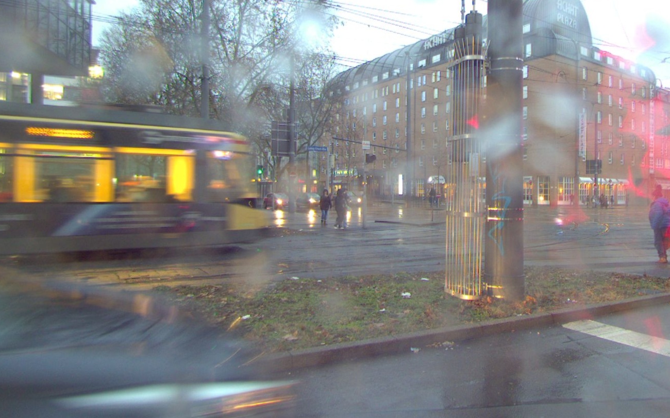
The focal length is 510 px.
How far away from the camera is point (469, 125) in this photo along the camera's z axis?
591 cm

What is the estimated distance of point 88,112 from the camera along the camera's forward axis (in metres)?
11.6

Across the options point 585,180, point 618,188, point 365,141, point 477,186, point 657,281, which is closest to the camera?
point 477,186

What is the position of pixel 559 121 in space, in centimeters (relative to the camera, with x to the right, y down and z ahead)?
(2994, -1114, 6466)

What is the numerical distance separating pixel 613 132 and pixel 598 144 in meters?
5.14

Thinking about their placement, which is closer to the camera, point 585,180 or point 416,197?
point 416,197

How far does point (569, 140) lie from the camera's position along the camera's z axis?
66.5 meters

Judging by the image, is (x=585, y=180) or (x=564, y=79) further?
(x=585, y=180)

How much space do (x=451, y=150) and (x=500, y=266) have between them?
1506mm

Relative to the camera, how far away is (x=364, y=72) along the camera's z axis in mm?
20651

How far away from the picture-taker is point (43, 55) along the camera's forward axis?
3619cm

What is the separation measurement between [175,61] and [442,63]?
113ft

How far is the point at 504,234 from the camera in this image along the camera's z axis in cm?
610

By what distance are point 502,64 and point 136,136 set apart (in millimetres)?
8731

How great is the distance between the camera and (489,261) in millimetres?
6199

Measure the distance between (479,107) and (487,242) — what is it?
62.5 inches

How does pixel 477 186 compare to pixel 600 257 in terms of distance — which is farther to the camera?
pixel 600 257

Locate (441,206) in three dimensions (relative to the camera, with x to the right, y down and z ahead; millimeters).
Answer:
(1333, -35, 6195)

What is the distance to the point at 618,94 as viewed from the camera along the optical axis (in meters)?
74.6

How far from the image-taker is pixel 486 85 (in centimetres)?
604

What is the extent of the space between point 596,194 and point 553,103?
13.7 m

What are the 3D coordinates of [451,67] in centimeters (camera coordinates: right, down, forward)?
(144, -168, 607)

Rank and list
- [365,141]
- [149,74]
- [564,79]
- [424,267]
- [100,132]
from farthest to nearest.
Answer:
[564,79]
[149,74]
[365,141]
[100,132]
[424,267]
